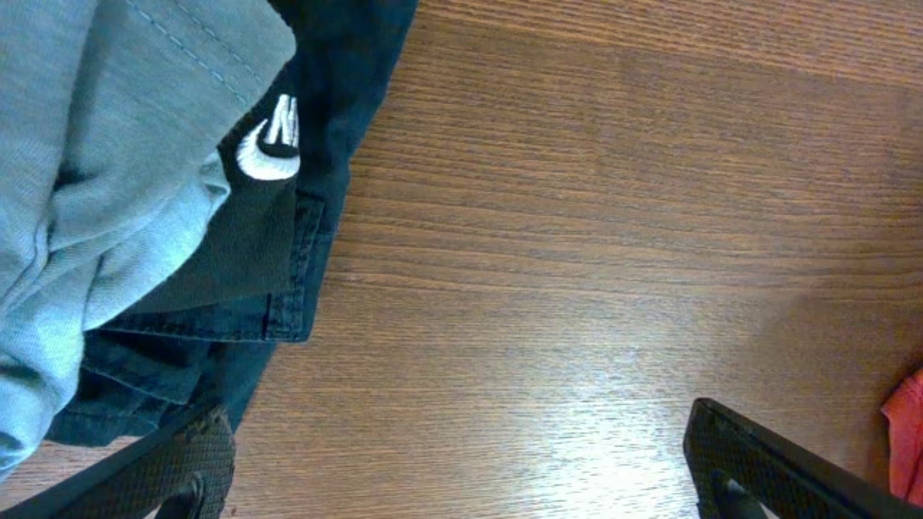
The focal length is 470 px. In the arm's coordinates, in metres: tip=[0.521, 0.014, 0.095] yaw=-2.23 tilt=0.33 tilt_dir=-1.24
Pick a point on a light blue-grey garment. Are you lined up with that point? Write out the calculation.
Light blue-grey garment: pixel (136, 77)
Spot straight below the gripper: (413, 297)
Gap right in the image ≈ -0.060 m
Gap up in the image ≈ 0.067 m
Image right, in the arm's axes = (cos(yaw), sin(yaw)) = (cos(-2.23), sin(-2.23)) = (-0.612, -0.790)
Image up, in the arm's axes = (-sin(yaw), cos(yaw)) = (0.790, -0.612)
Move = gap right × image right + gap up × image up = -0.060 × (-0.612, -0.790) + 0.067 × (0.790, -0.612) = (0.090, 0.006) m
Goal = tip + move = (0.521, 0.014) + (0.090, 0.006) = (0.611, 0.020) m
Length of the move = √(0.090² + 0.006²) = 0.090 m
Lined up (within 0.02 m)? 0.090 ≥ 0.02, so no
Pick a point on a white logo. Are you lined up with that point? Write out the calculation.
White logo: pixel (264, 166)
Spot straight below the gripper: (413, 297)
Gap right in the image ≈ -0.046 m
Gap up in the image ≈ 0.051 m
Image right, in the arm's axes = (cos(yaw), sin(yaw)) = (cos(-2.23), sin(-2.23)) = (-0.612, -0.790)
Image up, in the arm's axes = (-sin(yaw), cos(yaw)) = (0.790, -0.612)
Move = gap right × image right + gap up × image up = -0.046 × (-0.612, -0.790) + 0.051 × (0.790, -0.612) = (0.068, 0.005) m
Goal = tip + move = (0.521, 0.014) + (0.068, 0.005) = (0.589, 0.019) m
Length of the move = √(0.068² + 0.005²) = 0.068 m
Lined up (within 0.02 m)? 0.068 ≥ 0.02, so no
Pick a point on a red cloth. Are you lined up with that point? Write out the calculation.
Red cloth: pixel (902, 410)
Spot straight below the gripper: (413, 297)
Gap right in the image ≈ 0.271 m
Gap up in the image ≈ -0.075 m
Image right, in the arm's axes = (cos(yaw), sin(yaw)) = (cos(-2.23), sin(-2.23)) = (-0.612, -0.790)
Image up, in the arm's axes = (-sin(yaw), cos(yaw)) = (0.790, -0.612)
Move = gap right × image right + gap up × image up = 0.271 × (-0.612, -0.790) + (-0.075) × (0.790, -0.612) = (-0.225, -0.168) m
Goal = tip + move = (0.521, 0.014) + (-0.225, -0.168) = (0.296, -0.154) m
Length of the move = √((-0.225)² + (-0.168)²) = 0.281 m
Lined up (within 0.02 m)? 0.281 ≥ 0.02, so no
